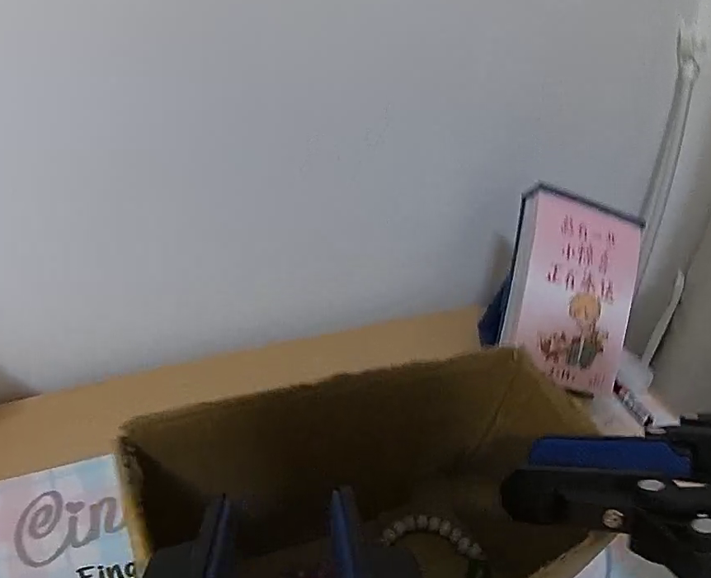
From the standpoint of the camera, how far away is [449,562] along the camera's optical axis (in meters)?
0.235

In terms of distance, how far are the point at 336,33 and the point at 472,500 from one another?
11.98 inches

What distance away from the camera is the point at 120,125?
27.1cm

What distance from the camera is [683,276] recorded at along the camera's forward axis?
54.9 centimetres

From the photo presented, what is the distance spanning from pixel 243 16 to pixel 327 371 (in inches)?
10.19

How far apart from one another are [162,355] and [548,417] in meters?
0.276

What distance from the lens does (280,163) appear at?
0.343 m

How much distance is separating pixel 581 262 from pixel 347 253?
19.0cm

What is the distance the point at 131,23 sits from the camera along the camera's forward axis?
24.4cm

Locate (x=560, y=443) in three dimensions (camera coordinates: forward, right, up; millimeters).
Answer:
(168, 76, -52)

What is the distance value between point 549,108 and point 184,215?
360mm

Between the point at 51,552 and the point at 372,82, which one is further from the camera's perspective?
the point at 372,82

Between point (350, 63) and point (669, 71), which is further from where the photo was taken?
point (669, 71)

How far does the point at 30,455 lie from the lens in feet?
0.823

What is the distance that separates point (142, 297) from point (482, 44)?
1.098 feet

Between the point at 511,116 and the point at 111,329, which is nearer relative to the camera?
the point at 111,329

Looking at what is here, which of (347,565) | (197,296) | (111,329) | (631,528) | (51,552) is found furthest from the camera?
(197,296)

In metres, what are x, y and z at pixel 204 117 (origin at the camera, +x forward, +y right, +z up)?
(0.299, -0.090, 0.111)

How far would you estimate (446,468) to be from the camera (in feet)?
0.849

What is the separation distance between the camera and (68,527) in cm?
21.5

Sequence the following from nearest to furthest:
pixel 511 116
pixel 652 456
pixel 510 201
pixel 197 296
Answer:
1. pixel 652 456
2. pixel 197 296
3. pixel 511 116
4. pixel 510 201

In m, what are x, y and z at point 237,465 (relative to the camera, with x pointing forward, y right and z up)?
(0.174, -0.043, -0.064)

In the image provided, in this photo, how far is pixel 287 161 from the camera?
34.6cm
